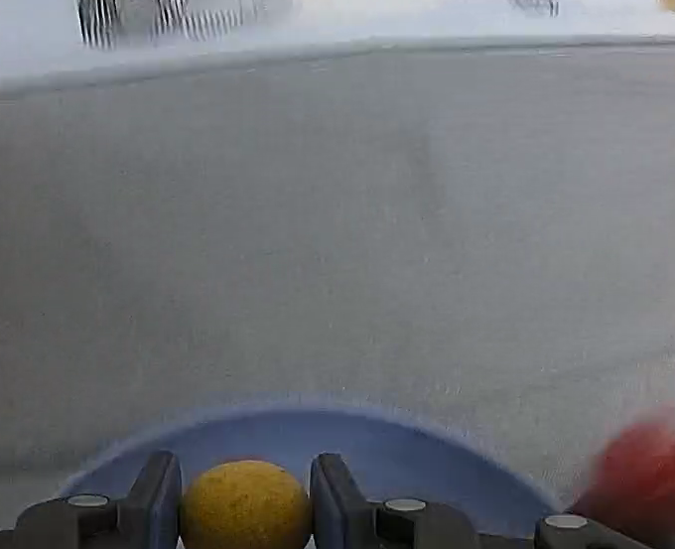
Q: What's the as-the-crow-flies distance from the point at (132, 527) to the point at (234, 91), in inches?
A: about 11.2 inches
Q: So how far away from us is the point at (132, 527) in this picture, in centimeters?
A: about 9.9 centimeters
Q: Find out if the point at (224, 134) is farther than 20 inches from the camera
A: no
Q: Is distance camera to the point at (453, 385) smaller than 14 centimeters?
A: no
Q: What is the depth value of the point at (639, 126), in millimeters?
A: about 374 millimeters
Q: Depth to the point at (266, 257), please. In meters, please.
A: about 0.292 meters
